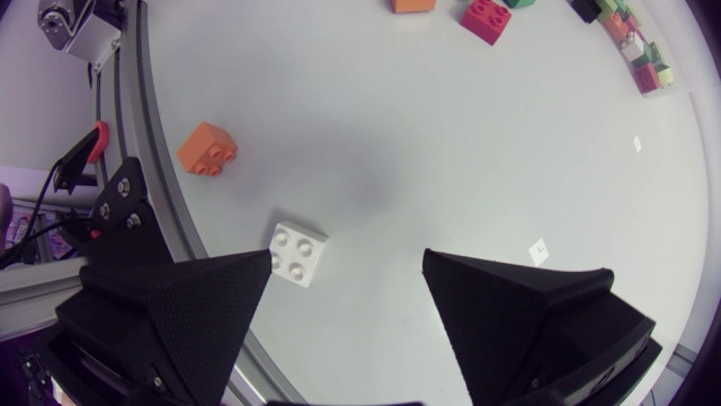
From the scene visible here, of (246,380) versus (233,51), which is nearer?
(246,380)

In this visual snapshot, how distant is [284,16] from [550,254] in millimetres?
289

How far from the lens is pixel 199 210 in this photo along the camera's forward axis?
0.178 metres

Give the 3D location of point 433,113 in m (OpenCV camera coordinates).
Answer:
(0.056, -0.052, 0.162)

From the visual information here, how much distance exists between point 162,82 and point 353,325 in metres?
0.278

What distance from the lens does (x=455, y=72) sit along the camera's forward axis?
0.160 m

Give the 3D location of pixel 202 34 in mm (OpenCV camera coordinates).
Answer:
(-144, -151, 185)

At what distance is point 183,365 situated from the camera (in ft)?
0.134

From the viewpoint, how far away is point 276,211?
171 millimetres

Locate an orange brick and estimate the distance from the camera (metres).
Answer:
(207, 147), 0.145 metres

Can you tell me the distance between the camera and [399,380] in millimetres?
159

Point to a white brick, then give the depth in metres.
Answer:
(297,253), 0.149 metres

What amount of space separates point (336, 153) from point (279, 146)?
0.133 feet

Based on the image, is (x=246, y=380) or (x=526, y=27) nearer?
(x=246, y=380)

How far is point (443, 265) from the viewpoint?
0.088 metres

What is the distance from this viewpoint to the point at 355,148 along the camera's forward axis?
167 mm

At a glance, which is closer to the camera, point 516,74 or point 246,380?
point 246,380

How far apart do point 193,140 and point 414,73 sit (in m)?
0.158

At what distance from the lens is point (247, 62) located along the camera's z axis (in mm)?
177
